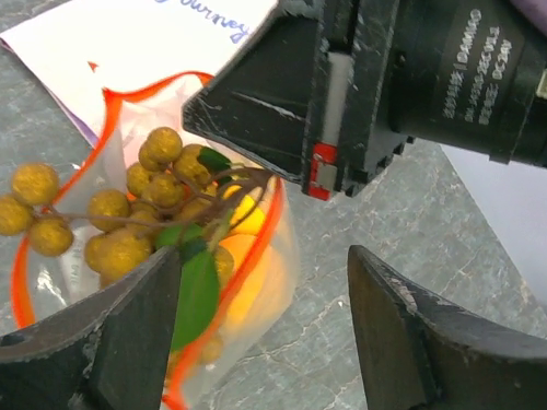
[request] How much farther from the camera is the point at (x=56, y=53) than the point at (x=461, y=69)? Measure in centimetres. Return JSON.
[reply] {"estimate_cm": 31.5}
[request] how far away is the point at (x=227, y=377) from the camera in this shot
Measure in centimetres. Return JSON.
[reply] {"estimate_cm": 37.6}
[request] distance from camera to the point at (x=159, y=383)? Measure in centimetres. Return JSON.
[reply] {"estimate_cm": 12.0}
[request] How distant is the point at (x=159, y=383) from the point at (x=56, y=53)? Measure in centimetres. Return JSON.
[reply] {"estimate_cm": 42.2}
[request] Which is nearer to the camera, would you say: the point at (x=41, y=218) or the point at (x=127, y=288)? Return JSON.
[reply] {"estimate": "point at (x=127, y=288)"}
[request] Range to the point at (x=380, y=116)? Measure in centimetres. Return JSON.
[reply] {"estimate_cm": 13.2}
